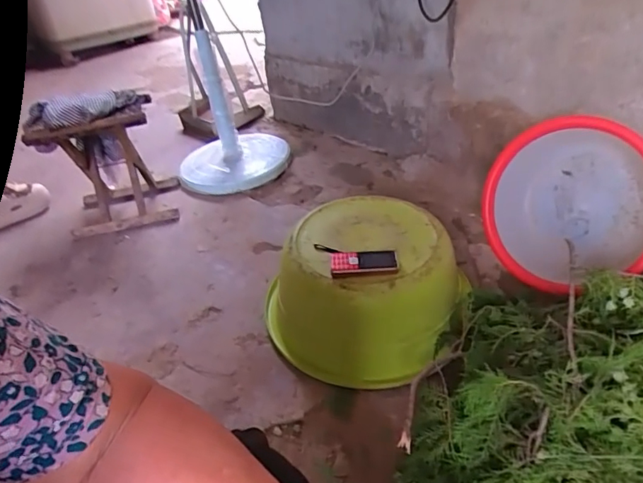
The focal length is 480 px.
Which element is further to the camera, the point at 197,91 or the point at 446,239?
the point at 197,91

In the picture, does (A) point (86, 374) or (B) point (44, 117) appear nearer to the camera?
(A) point (86, 374)

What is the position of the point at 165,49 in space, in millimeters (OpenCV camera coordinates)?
(-853, -1047, 2596)

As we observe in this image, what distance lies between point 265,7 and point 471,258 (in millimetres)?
1110

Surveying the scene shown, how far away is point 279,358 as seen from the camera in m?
0.951

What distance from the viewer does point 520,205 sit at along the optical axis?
46.01 inches

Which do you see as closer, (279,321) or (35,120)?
(279,321)

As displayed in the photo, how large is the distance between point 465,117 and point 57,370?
1157 millimetres

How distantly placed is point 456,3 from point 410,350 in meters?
0.779

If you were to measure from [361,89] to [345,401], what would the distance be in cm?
95.5

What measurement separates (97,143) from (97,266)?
0.396m

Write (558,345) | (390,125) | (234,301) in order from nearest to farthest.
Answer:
(558,345) < (234,301) < (390,125)

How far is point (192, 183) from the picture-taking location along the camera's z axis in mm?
1512

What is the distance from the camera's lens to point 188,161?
5.377 ft

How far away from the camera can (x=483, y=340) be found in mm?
817

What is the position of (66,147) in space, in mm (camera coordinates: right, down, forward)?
(-665, -244, 1239)

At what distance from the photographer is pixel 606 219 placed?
40.65 inches

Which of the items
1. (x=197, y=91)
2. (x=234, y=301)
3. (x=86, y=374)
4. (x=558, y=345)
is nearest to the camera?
(x=86, y=374)

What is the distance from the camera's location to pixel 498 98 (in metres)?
1.198

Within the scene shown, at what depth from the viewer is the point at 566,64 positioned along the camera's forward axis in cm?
105.4

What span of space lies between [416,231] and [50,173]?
48.13 inches

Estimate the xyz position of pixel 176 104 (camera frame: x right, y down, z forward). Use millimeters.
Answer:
(-627, -592, 2059)

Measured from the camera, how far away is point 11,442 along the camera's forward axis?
0.250 m
